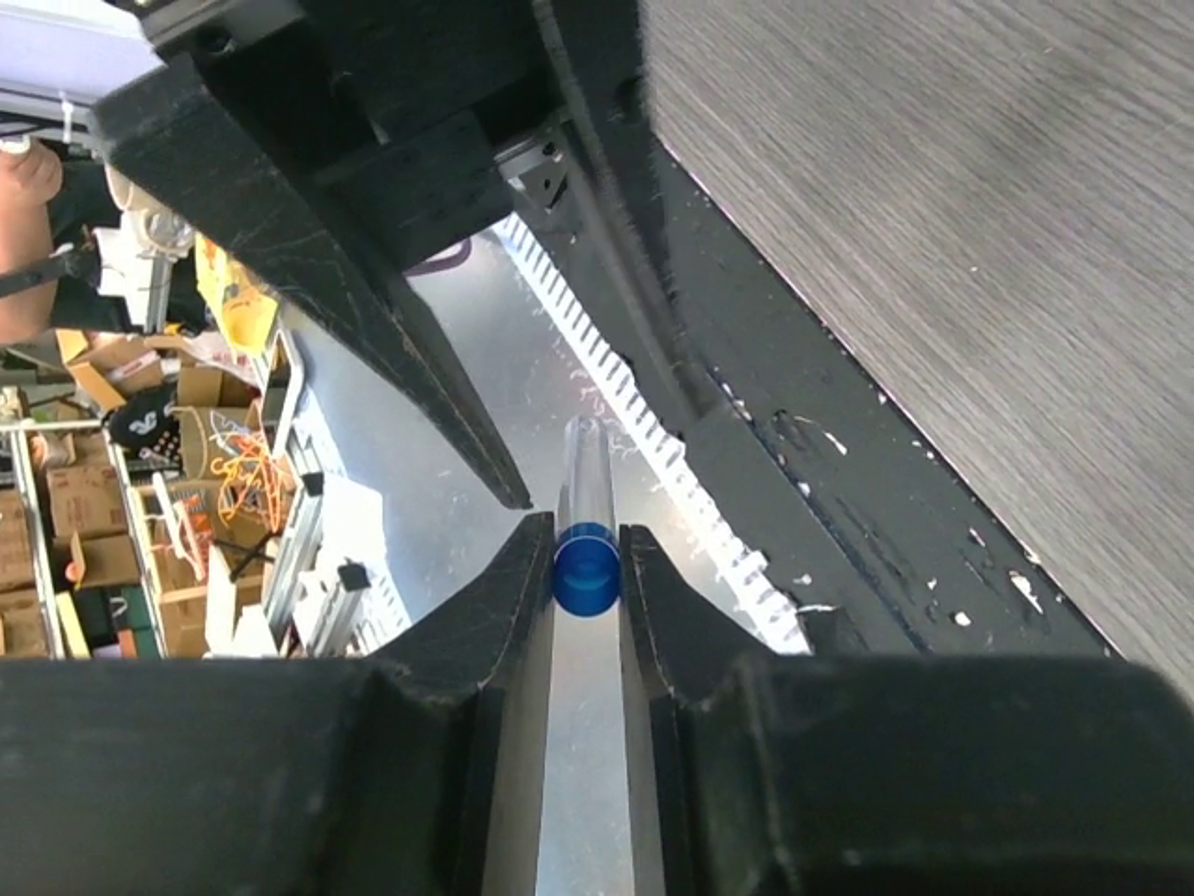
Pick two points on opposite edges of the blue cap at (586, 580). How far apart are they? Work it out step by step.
Real size: about 1.8 cm
Opposite edges: (586, 523), (586, 616)
Apparent size = 616 - 523 = 93 px
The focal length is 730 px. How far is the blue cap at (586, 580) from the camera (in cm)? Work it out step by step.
Distance from the camera = focal length * real size / apparent size = 730 * 1.8 / 93 = 14.1 cm
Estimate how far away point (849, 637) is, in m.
0.33
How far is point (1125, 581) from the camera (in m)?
0.25
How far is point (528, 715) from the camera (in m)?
0.09
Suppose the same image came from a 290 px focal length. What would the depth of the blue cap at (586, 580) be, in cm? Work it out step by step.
Distance from the camera = focal length * real size / apparent size = 290 * 1.8 / 93 = 5.6 cm
